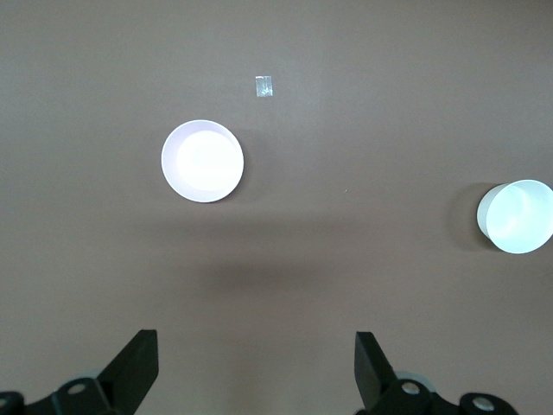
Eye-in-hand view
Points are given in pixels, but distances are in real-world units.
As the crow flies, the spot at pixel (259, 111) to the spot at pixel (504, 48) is 39.2 cm.
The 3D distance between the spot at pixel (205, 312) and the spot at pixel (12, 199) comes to 36.0 cm.
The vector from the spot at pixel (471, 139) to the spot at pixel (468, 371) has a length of 42.4 cm.
